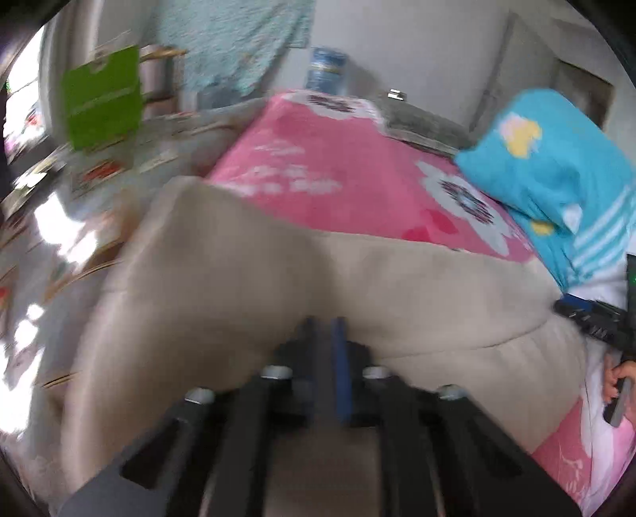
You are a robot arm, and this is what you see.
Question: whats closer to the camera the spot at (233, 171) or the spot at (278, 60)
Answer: Pretty sure it's the spot at (233, 171).

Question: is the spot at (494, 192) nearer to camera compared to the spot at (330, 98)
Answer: Yes.

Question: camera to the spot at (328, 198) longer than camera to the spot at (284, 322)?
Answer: Yes.

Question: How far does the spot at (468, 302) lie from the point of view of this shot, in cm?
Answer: I'd estimate 14.9cm.

